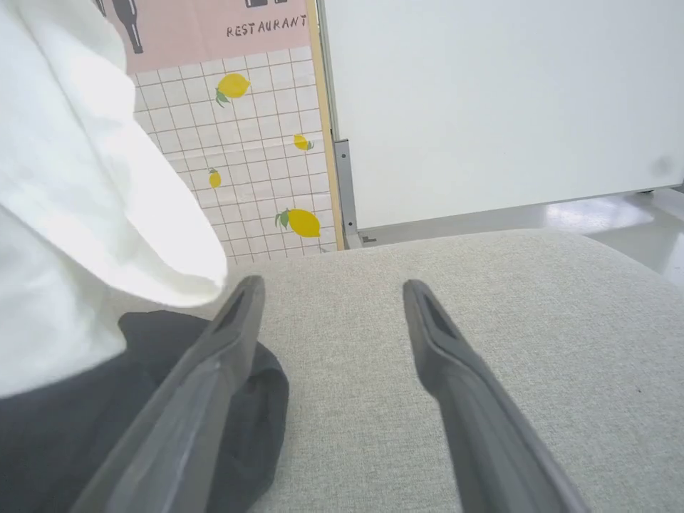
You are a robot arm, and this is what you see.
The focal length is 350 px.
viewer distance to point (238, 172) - 81.9 cm
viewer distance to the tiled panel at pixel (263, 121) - 77.0 cm
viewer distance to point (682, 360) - 25.0 cm
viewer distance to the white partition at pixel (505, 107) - 98.0 cm
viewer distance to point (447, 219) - 114.1 cm
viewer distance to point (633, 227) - 108.1 cm
